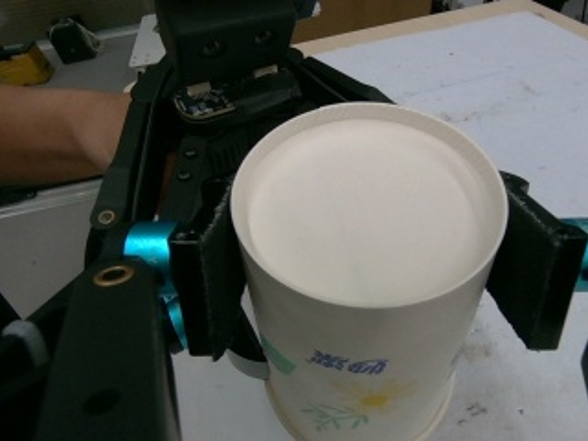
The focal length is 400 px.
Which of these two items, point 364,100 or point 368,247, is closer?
point 368,247

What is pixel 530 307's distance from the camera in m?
0.078

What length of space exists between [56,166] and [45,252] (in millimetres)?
1034

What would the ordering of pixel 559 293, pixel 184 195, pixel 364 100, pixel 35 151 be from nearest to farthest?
1. pixel 559 293
2. pixel 184 195
3. pixel 364 100
4. pixel 35 151

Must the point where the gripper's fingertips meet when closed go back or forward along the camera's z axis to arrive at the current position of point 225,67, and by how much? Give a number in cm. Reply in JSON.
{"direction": "forward", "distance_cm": 4.9}

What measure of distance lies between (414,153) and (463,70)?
1.272 ft

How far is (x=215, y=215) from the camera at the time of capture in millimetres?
80

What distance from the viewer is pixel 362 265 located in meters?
0.074

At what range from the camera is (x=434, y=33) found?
47.9 cm

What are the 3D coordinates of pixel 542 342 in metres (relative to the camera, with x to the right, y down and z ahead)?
(0.053, 0.026, 0.080)

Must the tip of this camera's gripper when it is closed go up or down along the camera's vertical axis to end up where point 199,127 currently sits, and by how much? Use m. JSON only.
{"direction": "up", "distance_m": 0.040}

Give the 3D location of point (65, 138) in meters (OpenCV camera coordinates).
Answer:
(-0.145, -0.052, 0.267)

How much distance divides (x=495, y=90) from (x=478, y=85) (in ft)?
0.059

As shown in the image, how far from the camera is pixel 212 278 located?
78 mm

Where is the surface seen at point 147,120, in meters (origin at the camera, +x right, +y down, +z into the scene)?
(-0.052, -0.036, 0.147)

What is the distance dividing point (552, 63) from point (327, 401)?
45.9 centimetres

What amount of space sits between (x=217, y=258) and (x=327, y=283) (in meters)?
0.023

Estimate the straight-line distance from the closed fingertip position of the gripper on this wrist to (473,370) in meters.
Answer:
0.135

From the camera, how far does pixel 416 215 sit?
79 millimetres

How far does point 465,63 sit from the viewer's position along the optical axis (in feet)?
1.382

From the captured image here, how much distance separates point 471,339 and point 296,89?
0.523ft

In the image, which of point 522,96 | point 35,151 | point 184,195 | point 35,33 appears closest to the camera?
point 184,195

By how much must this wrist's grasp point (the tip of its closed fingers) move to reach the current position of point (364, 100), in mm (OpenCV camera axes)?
(11, -56, 50)

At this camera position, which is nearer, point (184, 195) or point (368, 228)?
point (368, 228)

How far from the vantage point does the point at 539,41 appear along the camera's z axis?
0.438 m

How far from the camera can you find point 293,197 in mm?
84

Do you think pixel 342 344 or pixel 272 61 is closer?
pixel 342 344
